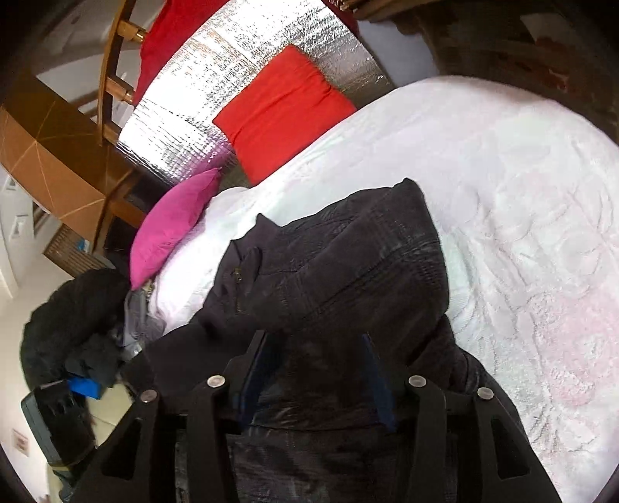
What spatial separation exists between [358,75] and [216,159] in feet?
2.025

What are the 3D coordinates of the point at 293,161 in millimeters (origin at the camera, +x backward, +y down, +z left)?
(-540, -273, 48)

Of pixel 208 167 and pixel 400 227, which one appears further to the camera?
pixel 208 167

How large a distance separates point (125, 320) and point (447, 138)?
96.7 centimetres

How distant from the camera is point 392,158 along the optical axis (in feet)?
1.011

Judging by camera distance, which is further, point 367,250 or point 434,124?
point 434,124

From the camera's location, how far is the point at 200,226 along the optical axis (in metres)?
0.561

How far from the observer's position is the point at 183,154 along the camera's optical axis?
2.550 ft

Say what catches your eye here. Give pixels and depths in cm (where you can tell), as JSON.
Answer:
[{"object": "jacket", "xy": [347, 262], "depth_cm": 18.5}, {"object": "pink cushion", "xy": [174, 221], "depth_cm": 52.1}, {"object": "red cushion", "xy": [281, 112], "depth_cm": 56.0}, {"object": "silver foil panel", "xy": [240, 58]}, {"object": "white bedspread", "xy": [503, 193], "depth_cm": 17.4}]

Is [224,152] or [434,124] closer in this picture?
[434,124]

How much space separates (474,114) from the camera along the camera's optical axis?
0.242 m

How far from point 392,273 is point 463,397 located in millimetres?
105

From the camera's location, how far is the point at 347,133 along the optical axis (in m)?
0.444

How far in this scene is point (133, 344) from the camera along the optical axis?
0.580 meters

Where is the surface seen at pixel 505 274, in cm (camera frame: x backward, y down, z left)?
(-14.9, 0.2, -15.9)

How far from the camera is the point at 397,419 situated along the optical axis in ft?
0.202

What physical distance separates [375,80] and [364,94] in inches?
2.67

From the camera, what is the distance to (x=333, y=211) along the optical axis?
0.273 metres
